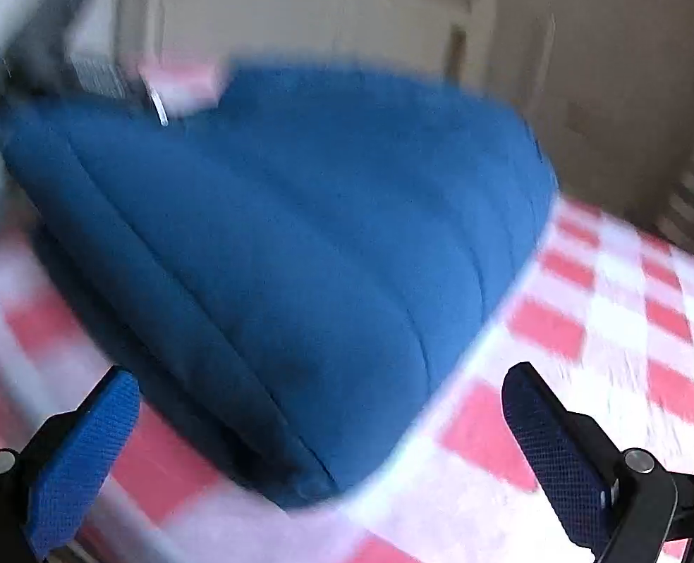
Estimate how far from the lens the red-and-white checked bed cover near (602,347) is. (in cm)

25.6 cm

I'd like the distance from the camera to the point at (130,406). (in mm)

104 mm

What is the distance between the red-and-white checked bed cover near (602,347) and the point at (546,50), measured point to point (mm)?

1119 mm

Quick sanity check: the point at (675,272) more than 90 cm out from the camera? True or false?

False

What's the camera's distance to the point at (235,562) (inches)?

4.8 in

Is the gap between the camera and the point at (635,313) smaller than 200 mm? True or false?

False

